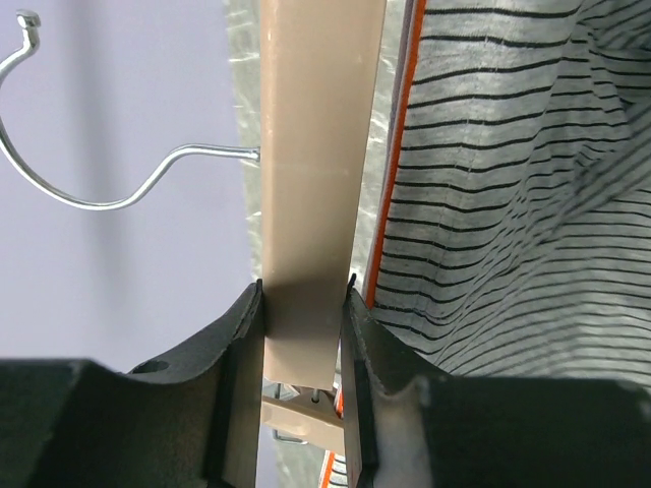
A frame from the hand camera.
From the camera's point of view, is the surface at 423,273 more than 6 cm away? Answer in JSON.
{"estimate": true}

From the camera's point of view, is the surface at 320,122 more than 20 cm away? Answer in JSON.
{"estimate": false}

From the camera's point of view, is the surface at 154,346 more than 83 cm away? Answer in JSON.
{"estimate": false}

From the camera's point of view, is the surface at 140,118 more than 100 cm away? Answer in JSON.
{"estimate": false}

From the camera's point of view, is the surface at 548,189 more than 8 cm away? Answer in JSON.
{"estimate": true}

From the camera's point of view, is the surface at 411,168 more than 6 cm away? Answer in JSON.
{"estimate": true}

